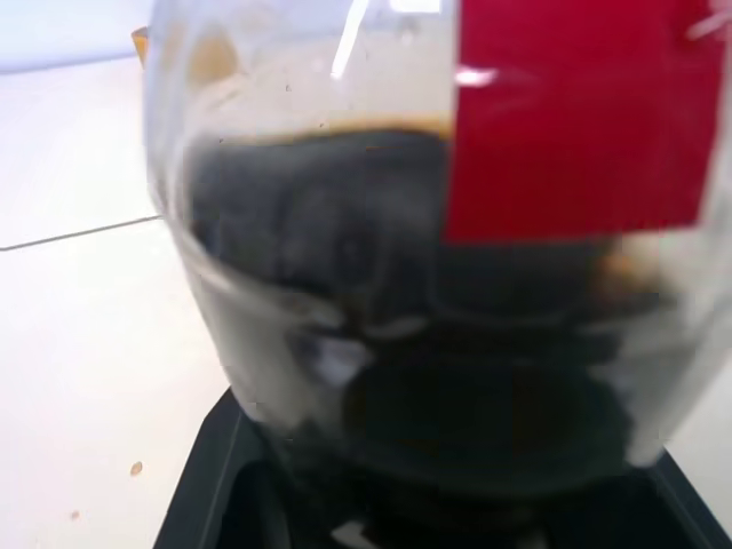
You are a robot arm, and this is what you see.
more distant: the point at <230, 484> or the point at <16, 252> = point at <16, 252>
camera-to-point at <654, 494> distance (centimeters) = 6.7
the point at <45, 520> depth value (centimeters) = 12.7
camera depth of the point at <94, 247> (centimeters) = 23.7
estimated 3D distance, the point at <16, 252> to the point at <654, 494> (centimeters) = 29.3
